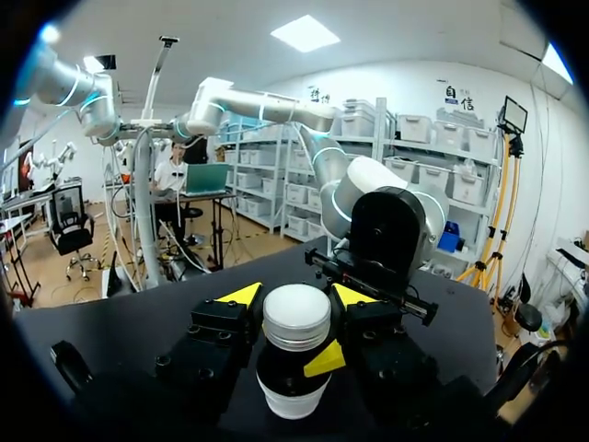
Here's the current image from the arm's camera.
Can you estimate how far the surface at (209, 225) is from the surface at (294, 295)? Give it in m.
2.96

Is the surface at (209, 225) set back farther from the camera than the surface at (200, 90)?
yes

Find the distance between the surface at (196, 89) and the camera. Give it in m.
3.06

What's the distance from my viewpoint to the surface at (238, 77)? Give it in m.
2.80

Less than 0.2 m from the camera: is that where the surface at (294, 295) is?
yes

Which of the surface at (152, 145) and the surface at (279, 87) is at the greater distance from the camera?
surface at (279, 87)

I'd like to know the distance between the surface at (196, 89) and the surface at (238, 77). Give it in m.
1.11

